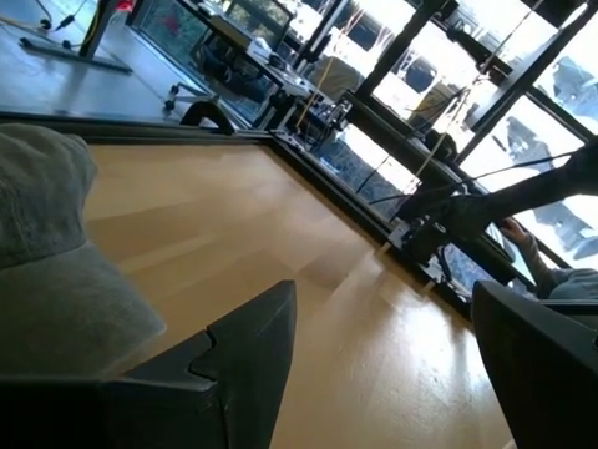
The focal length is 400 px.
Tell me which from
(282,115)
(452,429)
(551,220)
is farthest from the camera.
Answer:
(551,220)

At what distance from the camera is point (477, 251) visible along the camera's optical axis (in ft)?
3.816

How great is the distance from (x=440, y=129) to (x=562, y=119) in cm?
200.2

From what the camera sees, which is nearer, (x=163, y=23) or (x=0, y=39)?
(x=0, y=39)

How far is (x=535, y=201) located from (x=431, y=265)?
0.239m

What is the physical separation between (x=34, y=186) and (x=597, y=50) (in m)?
3.418

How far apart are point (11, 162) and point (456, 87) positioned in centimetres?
138.7

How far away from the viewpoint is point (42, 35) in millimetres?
2918

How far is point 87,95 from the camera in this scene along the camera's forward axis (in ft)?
8.725

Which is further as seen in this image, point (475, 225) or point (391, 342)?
point (475, 225)

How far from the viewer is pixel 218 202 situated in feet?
1.708

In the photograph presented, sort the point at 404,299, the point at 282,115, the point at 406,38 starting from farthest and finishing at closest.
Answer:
1. the point at 282,115
2. the point at 406,38
3. the point at 404,299

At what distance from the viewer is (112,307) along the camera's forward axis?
24.1cm

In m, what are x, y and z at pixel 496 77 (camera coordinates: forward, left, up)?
(1.284, -0.657, 0.487)

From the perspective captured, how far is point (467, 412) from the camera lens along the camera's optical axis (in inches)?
18.84

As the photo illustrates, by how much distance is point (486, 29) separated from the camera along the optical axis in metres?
1.276

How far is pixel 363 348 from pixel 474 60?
1.249 meters

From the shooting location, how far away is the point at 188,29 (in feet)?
12.203

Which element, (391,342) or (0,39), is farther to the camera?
(0,39)

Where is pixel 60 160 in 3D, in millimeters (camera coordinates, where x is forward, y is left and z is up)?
(271, 151, 41)

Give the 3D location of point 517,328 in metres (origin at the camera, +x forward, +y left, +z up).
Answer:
(0.075, -0.043, -0.020)

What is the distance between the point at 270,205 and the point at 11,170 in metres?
0.395

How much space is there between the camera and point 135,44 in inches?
155.54
